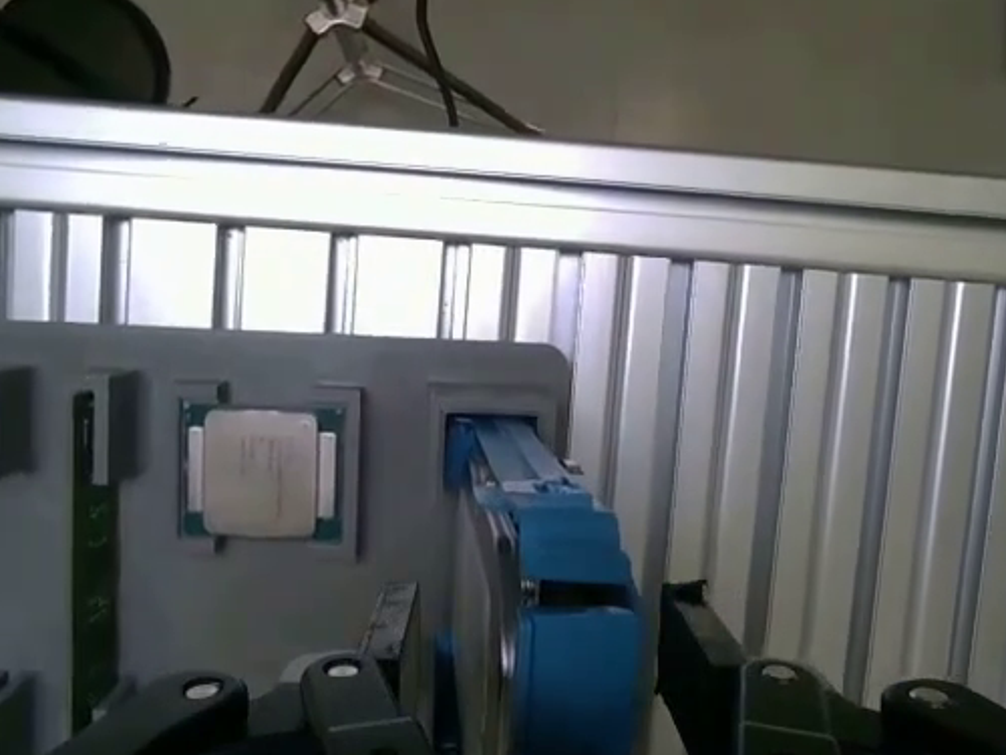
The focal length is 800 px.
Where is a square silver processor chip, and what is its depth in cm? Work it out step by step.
Pixel: (260, 454)
Edge pixels: (257, 537), (260, 412)
Span in pixels = sqrt((260 - 257)**2 + (537 - 412)**2) = 125 px
True span ~ 4.2 cm
Depth = focal length * true span / span in pixels = 800 * 4.2 / 125 = 26.9 cm
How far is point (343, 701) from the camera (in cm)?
10.3
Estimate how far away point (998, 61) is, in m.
1.109
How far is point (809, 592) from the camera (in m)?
0.298
